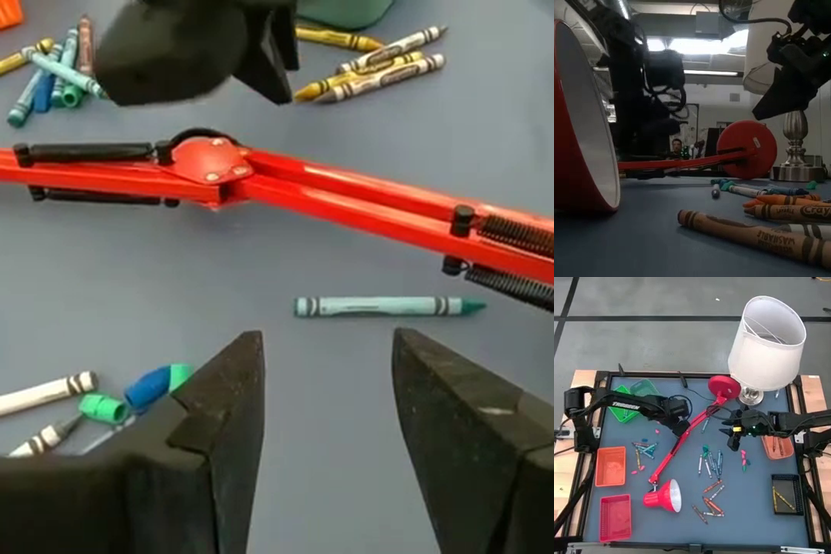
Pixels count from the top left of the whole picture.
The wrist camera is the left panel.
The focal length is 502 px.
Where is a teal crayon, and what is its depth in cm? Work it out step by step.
Position in the image: (386, 308)
Opposite edges: (292, 307), (485, 305)
Apparent size = sqrt((485 - 292)^2 + (307 - 305)^2) = 193 px
Actual size: about 9.1 cm
Distance = focal length * actual size / apparent size = 502 * 9.1 / 193 = 23.7 cm
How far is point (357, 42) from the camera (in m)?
0.34
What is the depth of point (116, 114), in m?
0.33
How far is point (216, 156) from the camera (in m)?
0.26
